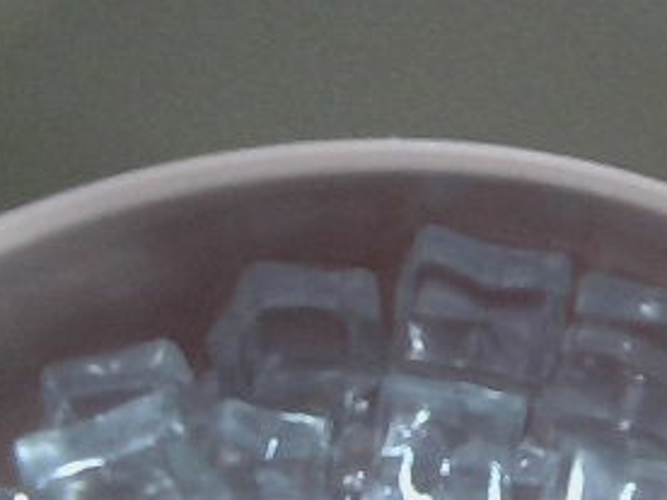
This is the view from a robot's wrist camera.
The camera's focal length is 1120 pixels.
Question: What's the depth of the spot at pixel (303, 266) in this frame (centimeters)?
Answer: Estimated at 17.2 centimeters.

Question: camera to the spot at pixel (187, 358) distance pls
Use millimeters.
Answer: The camera is 180 millimeters from the spot at pixel (187, 358).

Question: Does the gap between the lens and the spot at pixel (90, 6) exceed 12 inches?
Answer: no

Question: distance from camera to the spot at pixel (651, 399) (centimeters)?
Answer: Estimated at 16.3 centimeters.

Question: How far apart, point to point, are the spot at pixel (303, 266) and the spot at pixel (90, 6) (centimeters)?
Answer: Straight line: 7.7 centimeters.

